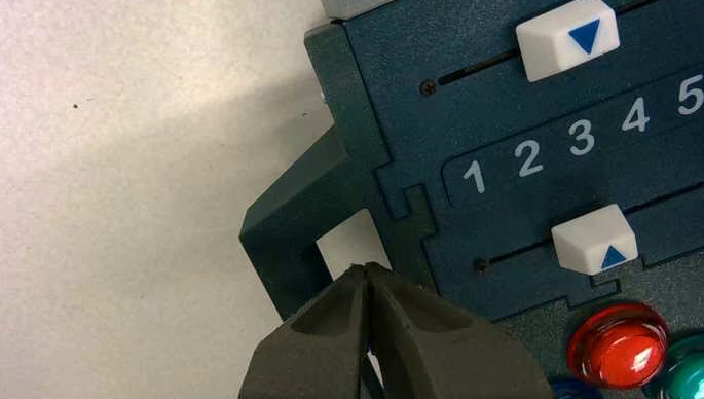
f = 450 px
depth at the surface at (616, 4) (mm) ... 110
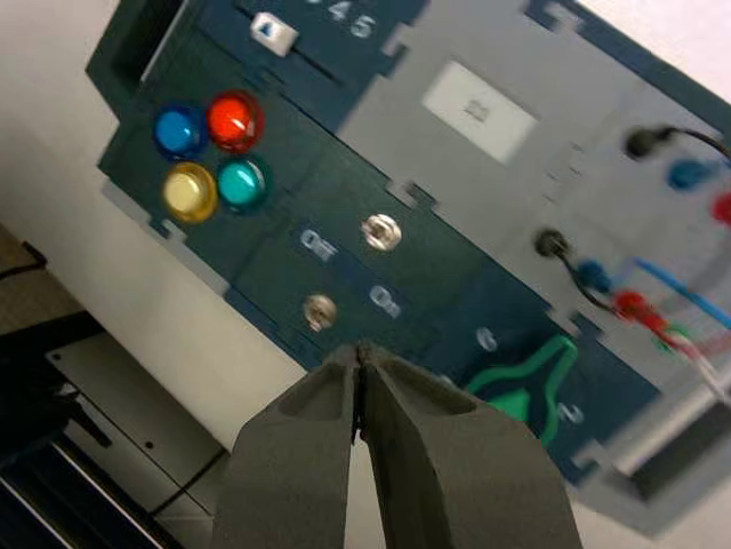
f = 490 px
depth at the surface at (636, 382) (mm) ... 236
